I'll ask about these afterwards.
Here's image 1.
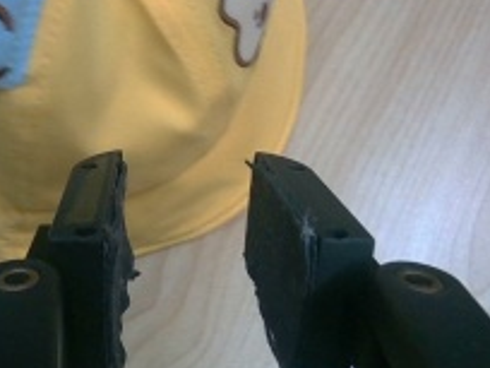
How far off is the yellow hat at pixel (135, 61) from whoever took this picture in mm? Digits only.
173
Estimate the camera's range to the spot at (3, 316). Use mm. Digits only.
61
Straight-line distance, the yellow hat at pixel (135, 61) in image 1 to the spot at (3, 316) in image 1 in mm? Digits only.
127
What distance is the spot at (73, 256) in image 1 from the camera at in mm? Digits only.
74
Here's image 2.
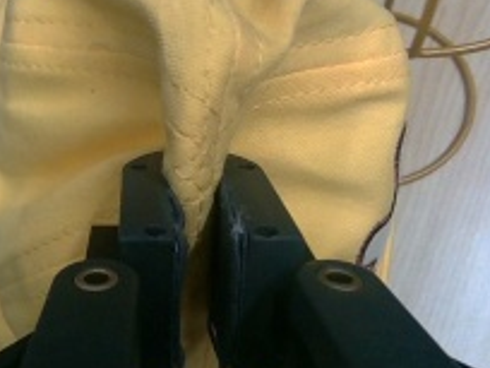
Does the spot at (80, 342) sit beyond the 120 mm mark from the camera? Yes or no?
no
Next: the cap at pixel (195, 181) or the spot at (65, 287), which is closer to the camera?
spot at (65, 287)
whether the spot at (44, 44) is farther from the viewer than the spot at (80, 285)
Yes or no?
yes
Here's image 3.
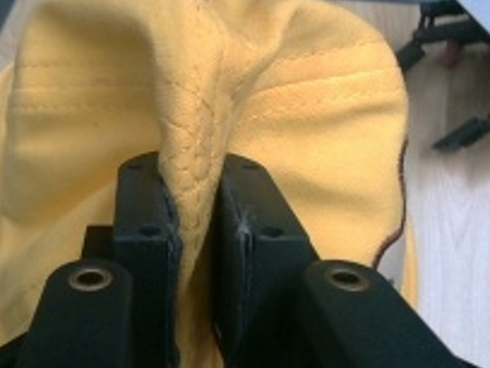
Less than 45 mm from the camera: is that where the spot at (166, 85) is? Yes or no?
no
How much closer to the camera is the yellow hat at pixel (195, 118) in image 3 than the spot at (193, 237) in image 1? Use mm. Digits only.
146
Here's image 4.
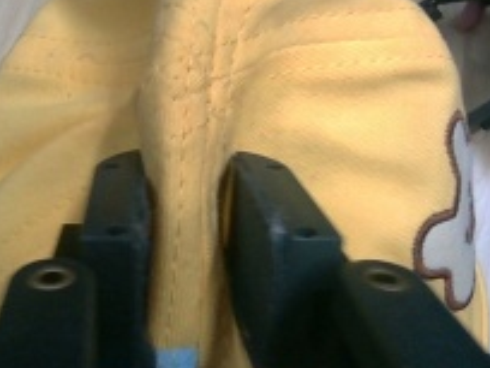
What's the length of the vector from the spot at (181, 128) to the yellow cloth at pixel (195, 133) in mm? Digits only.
3
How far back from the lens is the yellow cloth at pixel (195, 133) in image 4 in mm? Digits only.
93
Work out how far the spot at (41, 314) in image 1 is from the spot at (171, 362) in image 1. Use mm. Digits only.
172
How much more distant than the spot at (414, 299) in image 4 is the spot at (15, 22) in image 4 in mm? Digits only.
362
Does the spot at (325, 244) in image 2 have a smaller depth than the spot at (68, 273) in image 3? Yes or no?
no
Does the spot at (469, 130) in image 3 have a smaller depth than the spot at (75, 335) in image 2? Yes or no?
no
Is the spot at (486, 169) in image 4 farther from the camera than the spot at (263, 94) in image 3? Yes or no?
yes
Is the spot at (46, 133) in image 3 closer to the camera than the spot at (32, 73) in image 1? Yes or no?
yes
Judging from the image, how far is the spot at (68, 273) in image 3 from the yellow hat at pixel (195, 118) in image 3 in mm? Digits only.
36
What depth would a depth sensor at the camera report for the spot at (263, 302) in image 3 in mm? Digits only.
83
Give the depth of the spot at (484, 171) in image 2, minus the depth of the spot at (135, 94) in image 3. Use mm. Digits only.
288
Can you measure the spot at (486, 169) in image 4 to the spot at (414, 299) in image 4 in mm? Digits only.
361
